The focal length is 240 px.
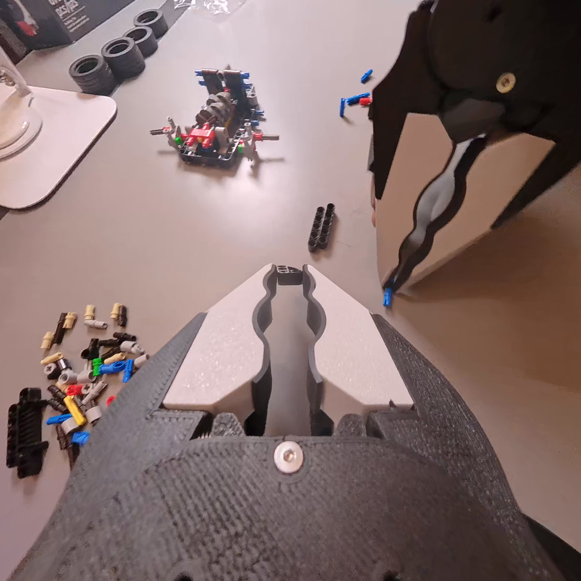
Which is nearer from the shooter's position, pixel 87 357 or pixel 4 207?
pixel 87 357

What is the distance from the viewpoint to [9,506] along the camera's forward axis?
6.01 inches

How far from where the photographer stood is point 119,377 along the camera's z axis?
0.17 metres

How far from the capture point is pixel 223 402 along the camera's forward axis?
6.4 centimetres

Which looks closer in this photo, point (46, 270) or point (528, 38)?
point (528, 38)

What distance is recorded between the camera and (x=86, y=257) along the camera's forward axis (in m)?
0.22

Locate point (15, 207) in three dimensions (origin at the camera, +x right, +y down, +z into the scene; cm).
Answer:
(-27.2, -8.2, 24.1)

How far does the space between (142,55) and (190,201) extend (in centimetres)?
26.5

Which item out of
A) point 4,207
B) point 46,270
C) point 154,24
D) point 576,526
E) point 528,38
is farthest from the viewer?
point 154,24

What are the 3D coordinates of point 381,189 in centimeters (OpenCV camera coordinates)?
(5.1, -5.6, 13.5)

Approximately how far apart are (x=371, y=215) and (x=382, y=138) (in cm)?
8.6

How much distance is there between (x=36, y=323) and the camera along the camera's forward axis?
0.20m

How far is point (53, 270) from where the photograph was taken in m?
0.21

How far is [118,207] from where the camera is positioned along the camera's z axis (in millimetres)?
234

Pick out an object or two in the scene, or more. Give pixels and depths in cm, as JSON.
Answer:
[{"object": "black beam", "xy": [317, 227], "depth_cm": 20.0}, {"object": "blue pin", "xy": [388, 296], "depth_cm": 17.2}, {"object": "part-built lego assembly", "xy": [217, 126], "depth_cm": 22.7}]

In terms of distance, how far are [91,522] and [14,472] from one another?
0.670ft

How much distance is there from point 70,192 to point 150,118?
12.0cm

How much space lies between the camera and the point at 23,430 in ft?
0.53
